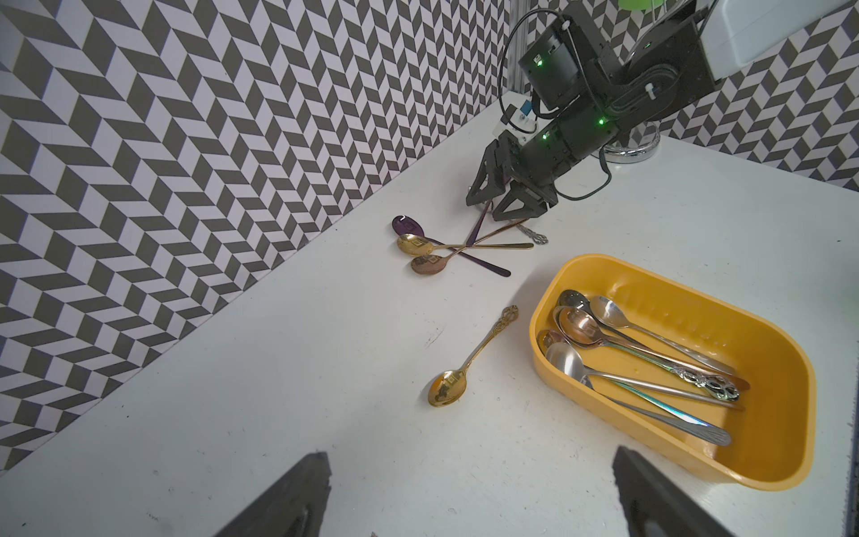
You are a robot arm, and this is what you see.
fingertip-to-dark purple spoon at (404, 226) lateral offset: 7.2 centimeters to the left
fingertips → the gold spoon at (448, 385): 25.2 centimeters
the dark purple spoon at (404, 226) approach depth from the gripper tips: 41.8 centimeters
